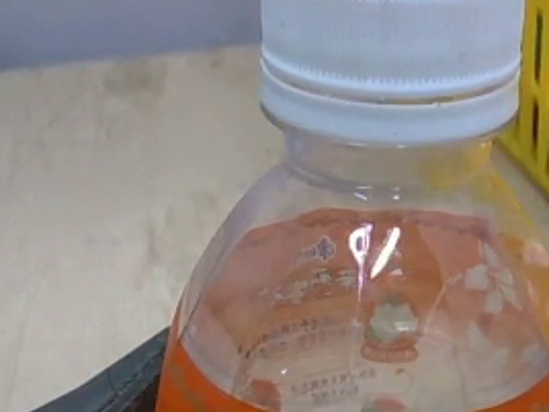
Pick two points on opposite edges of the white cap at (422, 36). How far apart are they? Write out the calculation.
Actual size ~ 3.1 cm
Opposite edges: (263, 36), (521, 36)
Apparent size = 521 - 263 = 258 px
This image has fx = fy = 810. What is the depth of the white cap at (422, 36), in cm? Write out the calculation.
Depth = focal length * actual size / apparent size = 810 * 3.1 / 258 = 9.7 cm
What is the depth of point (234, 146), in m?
0.488
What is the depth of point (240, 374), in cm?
10.2
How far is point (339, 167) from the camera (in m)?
0.103
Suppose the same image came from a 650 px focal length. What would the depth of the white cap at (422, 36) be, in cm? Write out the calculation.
Depth = focal length * actual size / apparent size = 650 * 3.1 / 258 = 7.8 cm
